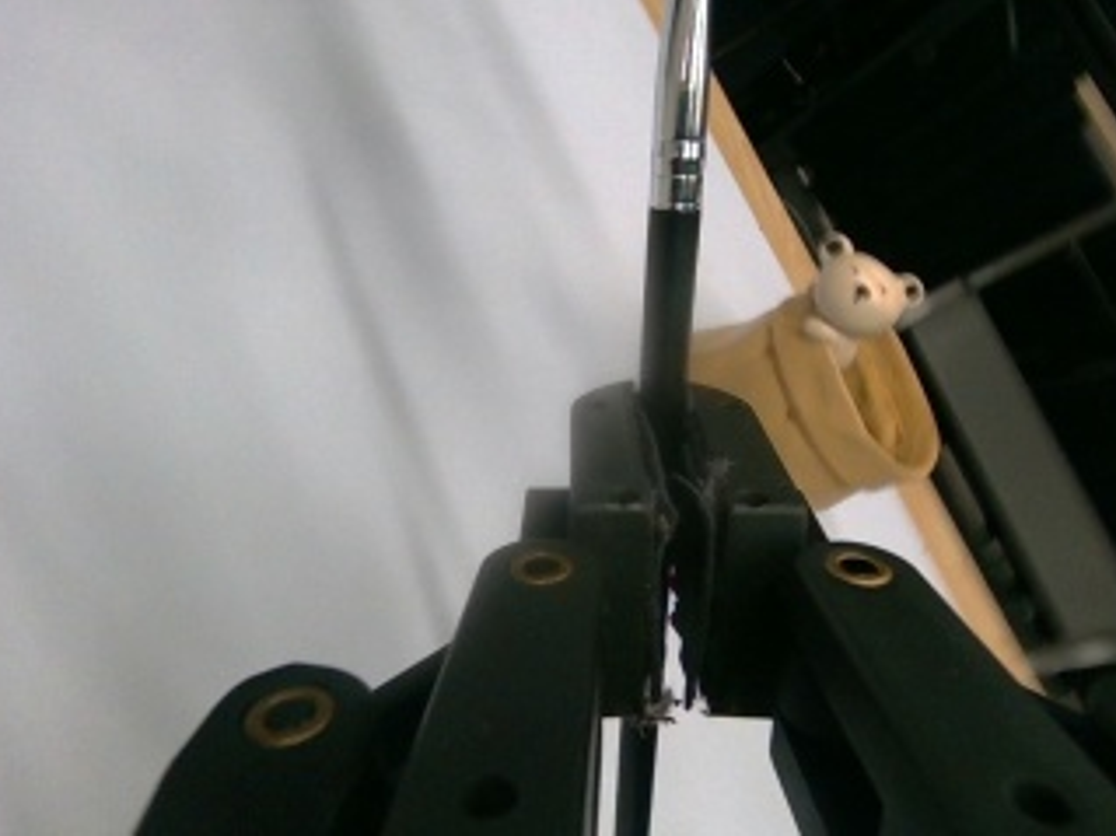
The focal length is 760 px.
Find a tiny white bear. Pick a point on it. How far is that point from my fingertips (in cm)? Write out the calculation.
Where the fingertips would meet: pixel (639, 474), depth ≈ 11.2 cm
Tiny white bear: pixel (865, 295), depth ≈ 23.4 cm
Forward = object depth - fingertip depth = 23.4 - 11.2 = 12.2 cm
Right of the fingertips ≈ 8.0 cm
Down from the fingertips ≈ -4.6 cm
Straight-line distance = √(forward² + right² + down²) = √(12.2² + 8.0² + (-4.6)²) = 15.3 cm
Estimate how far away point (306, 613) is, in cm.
18.2
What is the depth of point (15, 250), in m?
0.171
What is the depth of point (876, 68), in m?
1.467
